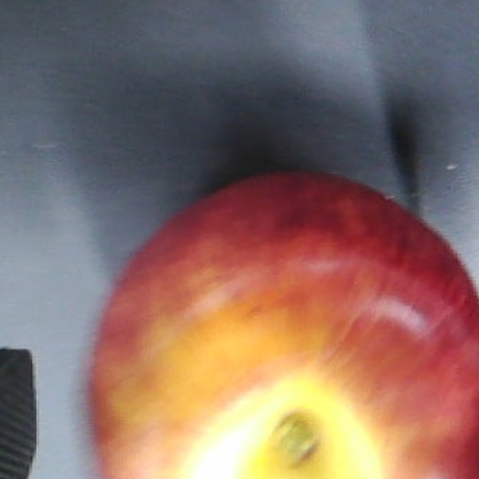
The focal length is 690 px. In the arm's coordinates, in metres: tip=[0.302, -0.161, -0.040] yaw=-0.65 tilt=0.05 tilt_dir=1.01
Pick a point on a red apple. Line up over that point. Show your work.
Red apple: pixel (304, 338)
Where the gripper would land: (282, 404)
Gap right in the image ≈ 0.003 m
Gap up in the image ≈ 0.017 m
Image right, in the arm's axes = (cos(yaw), sin(yaw)) = (cos(-0.65), sin(-0.65)) = (0.796, -0.605)
Image up, in the arm's axes = (-sin(yaw), cos(yaw)) = (0.605, 0.796)
Move = gap right × image right + gap up × image up = 0.003 × (0.796, -0.605) + 0.017 × (0.605, 0.796) = (0.013, 0.012) m
Goal = tip + move = (0.302, -0.161) + (0.013, 0.012) = (0.315, -0.149) m
Distance to move = √(0.013² + 0.012²) = 0.018 m
Lined up before moving (within 0.02 m)? 0.018 < 0.02, so yes
